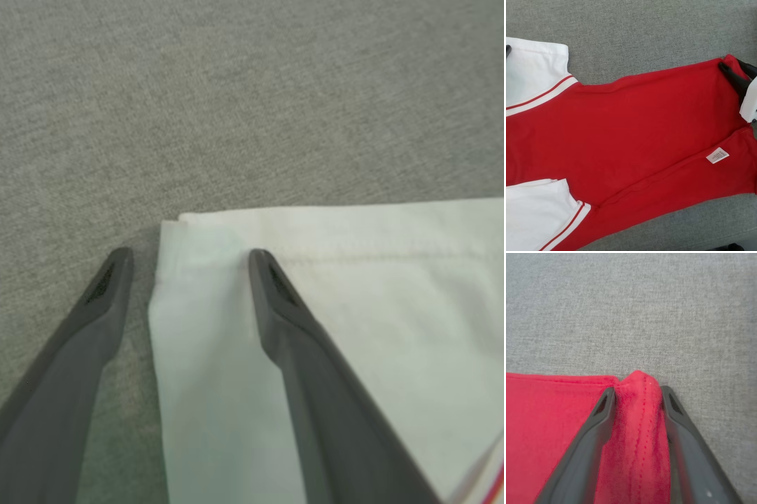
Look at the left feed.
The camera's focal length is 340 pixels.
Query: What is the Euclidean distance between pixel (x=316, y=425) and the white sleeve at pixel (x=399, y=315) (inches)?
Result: 2.2 in
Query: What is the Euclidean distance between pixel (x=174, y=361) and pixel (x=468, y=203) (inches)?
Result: 4.4 in
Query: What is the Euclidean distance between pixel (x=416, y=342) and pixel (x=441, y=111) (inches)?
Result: 3.3 in
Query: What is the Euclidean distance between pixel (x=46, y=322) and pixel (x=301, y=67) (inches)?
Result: 4.7 in
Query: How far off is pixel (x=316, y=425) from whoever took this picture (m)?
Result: 0.067 m
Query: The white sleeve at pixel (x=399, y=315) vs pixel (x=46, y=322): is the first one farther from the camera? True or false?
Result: true
